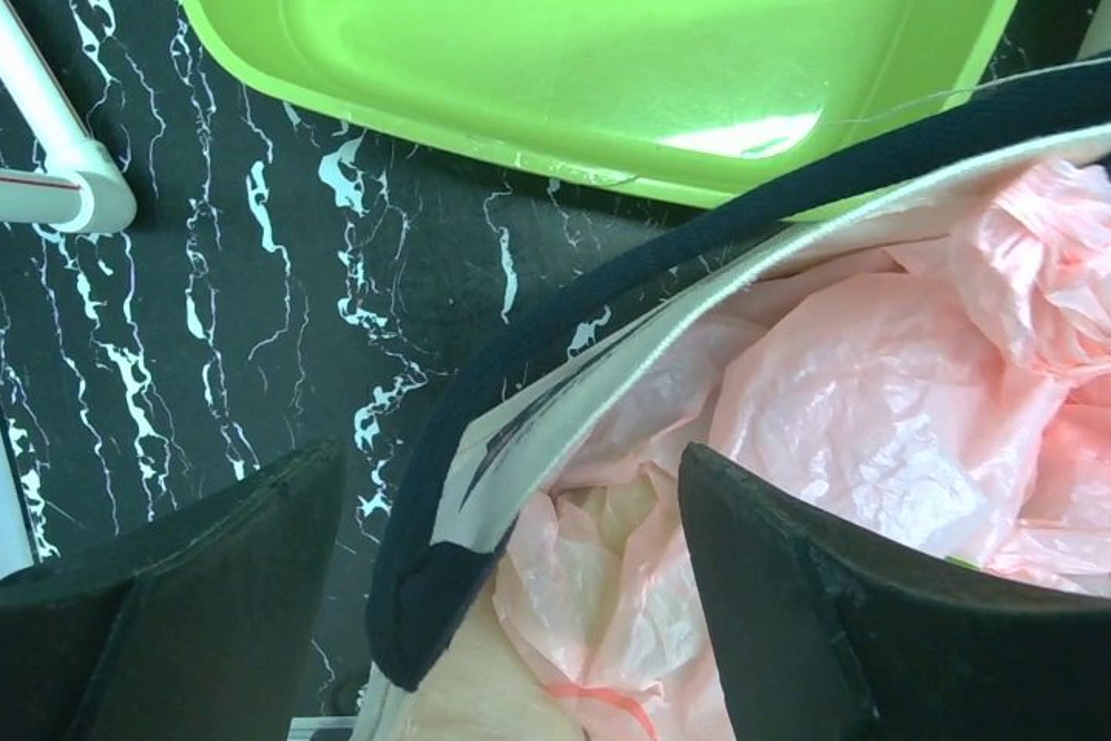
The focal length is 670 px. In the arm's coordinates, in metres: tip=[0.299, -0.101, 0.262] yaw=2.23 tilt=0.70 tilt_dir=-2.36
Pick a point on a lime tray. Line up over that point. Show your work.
Lime tray: pixel (602, 76)
Spot straight below the gripper: (555, 333)
Gap right in the image ~ 0.024 m
Gap up in the image ~ 0.140 m
Image right, in the arm's axes = (cos(yaw), sin(yaw)) = (cos(2.23), sin(2.23)) = (-0.612, 0.790)
Image up, in the arm's axes = (-sin(yaw), cos(yaw)) = (-0.790, -0.612)
Move = gap right * image right + gap up * image up = 0.024 * (-0.612, 0.790) + 0.140 * (-0.790, -0.612) = (-0.125, -0.067) m
New position = tip + move = (0.299, -0.101) + (-0.125, -0.067) = (0.174, -0.168) m
Length of the move = sqrt((-0.125)**2 + (-0.067)**2) = 0.142 m
Already lined up (within 0.02 m)? 0.142 >= 0.02, so no
